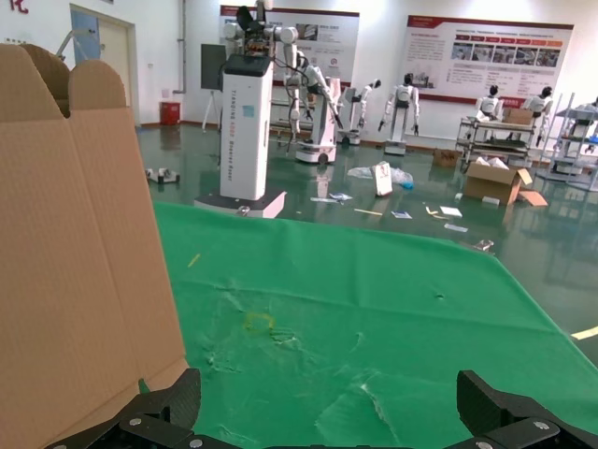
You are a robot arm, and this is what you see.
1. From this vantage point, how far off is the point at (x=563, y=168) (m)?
5.17
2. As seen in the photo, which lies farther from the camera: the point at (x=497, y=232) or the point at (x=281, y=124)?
point at (x=281, y=124)
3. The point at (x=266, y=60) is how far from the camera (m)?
2.34
